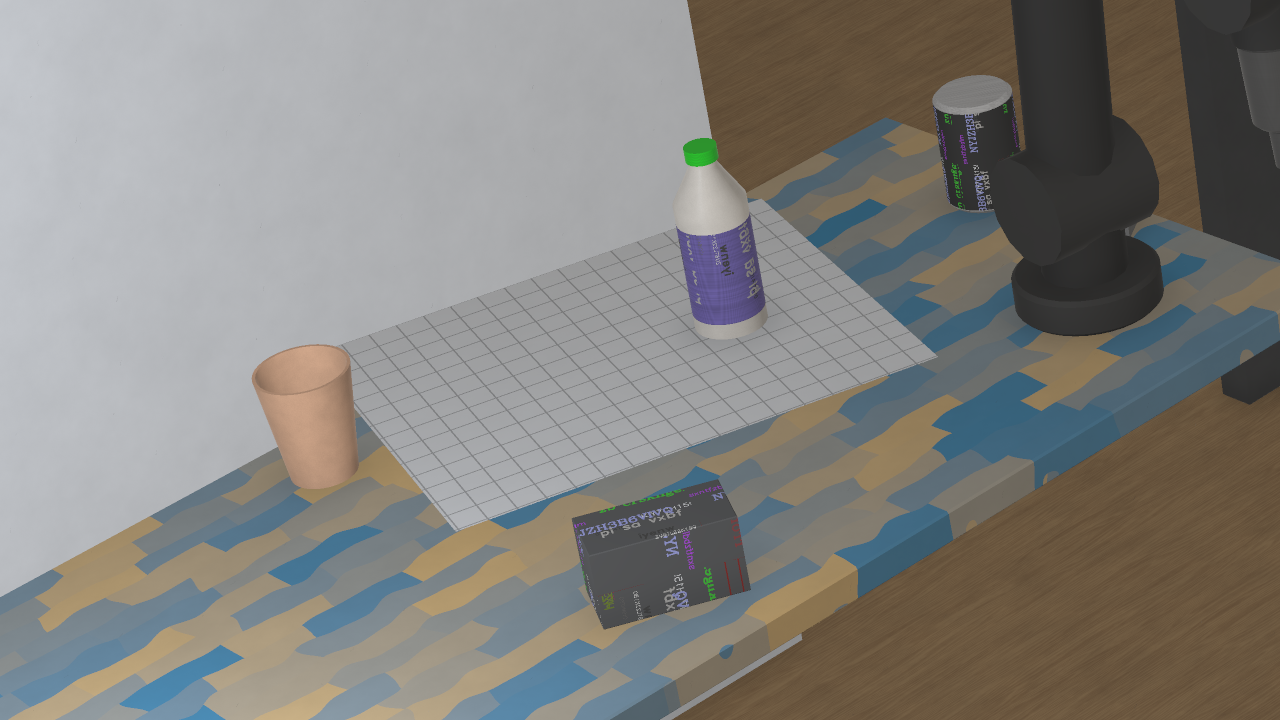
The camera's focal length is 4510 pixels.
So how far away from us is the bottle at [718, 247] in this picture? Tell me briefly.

From where the picture was taken, the bottle at [718, 247] is about 401 cm away.

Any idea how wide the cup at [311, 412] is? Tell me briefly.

Width-wise, the cup at [311, 412] comes in at 8 cm.

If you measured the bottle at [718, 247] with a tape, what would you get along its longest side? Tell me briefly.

In real life, the bottle at [718, 247] is about 19 cm long.

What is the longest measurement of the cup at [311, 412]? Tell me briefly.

Taking its longest dimension, the cup at [311, 412] measures about 13 cm.

